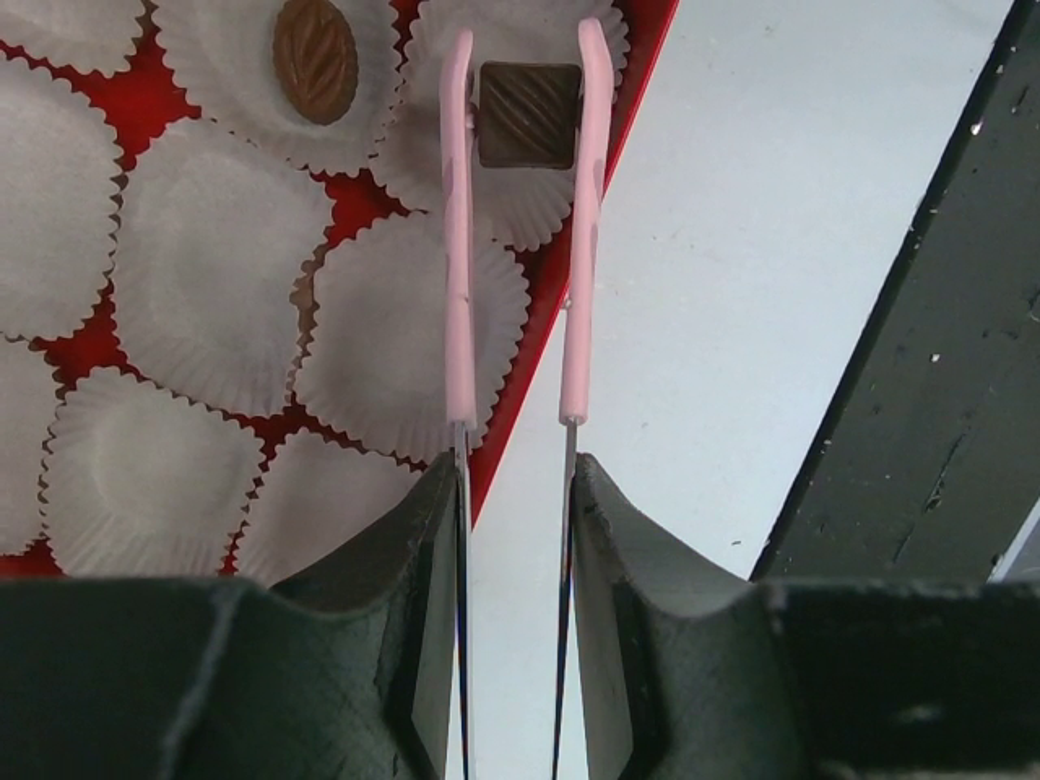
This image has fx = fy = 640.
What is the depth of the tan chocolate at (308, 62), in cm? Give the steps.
True size ≈ 2.4 cm
Opposite edges: (273, 62), (356, 62)
Size in pixels = 356 - 273 = 83 px
Depth = focal length · true size / size in pixels = 640 · 2.4 / 83 = 18.5 cm
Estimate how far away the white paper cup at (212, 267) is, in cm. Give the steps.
True size ≈ 8.4 cm
Opposite edges: (181, 392), (244, 141)
Size in pixels = √((244 - 181)² + (392 - 141)²) = 259 px
Depth = focal length · true size / size in pixels = 640 · 8.4 / 259 = 20.8 cm
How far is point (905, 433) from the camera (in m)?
0.278
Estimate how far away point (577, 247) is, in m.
0.138
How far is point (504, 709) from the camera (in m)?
0.302
